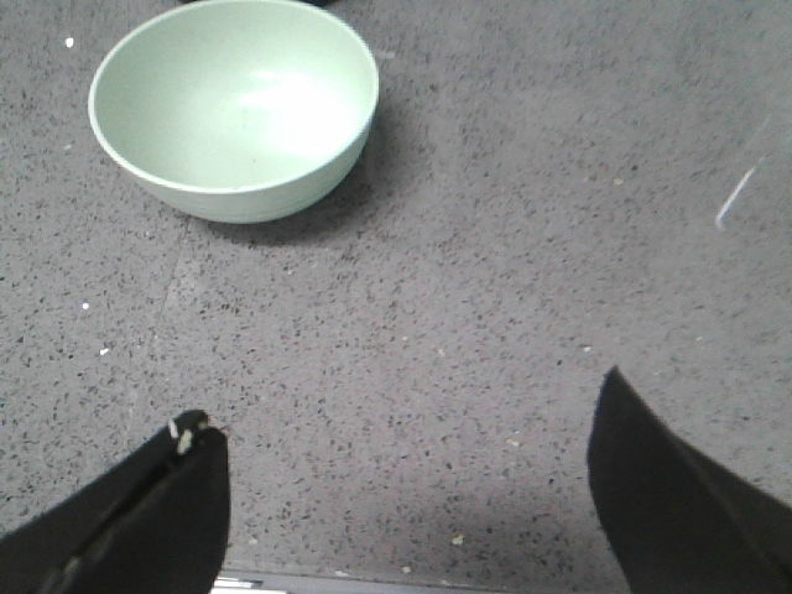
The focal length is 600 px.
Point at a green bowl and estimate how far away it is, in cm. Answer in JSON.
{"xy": [233, 104], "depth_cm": 34.8}
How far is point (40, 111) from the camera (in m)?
0.348
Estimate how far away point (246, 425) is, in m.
0.253
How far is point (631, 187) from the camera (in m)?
0.318
